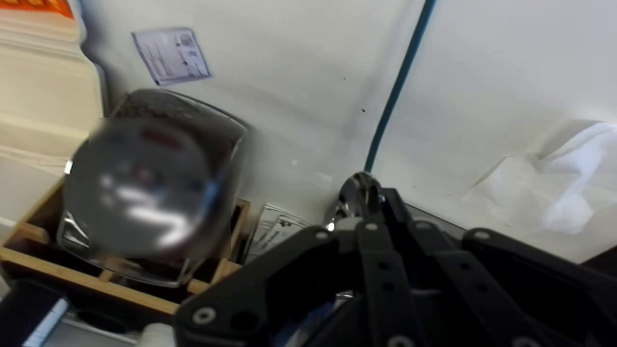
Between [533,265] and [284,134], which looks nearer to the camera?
[533,265]

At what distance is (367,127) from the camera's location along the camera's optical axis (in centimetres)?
42.0

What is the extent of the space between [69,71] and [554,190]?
1.973 ft

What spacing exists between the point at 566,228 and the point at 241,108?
1.450 feet

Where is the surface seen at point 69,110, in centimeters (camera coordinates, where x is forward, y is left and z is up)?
(46.8, 31.8, 8.6)

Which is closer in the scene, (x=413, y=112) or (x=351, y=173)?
(x=413, y=112)

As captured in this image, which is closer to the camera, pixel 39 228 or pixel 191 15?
pixel 191 15

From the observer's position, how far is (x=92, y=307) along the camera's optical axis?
453 mm

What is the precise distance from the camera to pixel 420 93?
377mm

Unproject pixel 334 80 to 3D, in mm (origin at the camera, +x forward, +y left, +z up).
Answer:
(385, -26, 104)

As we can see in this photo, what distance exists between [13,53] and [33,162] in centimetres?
18.3

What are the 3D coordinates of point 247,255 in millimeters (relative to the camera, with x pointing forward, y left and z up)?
(594, 107, -135)

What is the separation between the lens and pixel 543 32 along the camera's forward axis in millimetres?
312

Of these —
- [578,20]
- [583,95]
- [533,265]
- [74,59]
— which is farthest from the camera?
[74,59]

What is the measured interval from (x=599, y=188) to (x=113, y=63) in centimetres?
59.2

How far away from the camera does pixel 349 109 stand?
0.407 metres

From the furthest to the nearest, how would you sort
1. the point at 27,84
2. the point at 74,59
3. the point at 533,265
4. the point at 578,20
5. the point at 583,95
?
the point at 27,84
the point at 74,59
the point at 583,95
the point at 578,20
the point at 533,265

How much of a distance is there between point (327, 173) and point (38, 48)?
0.379m

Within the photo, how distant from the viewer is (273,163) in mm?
496

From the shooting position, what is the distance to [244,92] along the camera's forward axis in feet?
1.380

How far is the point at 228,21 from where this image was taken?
14.29 inches

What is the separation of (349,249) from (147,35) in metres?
0.376

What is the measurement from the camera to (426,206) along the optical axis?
0.496m
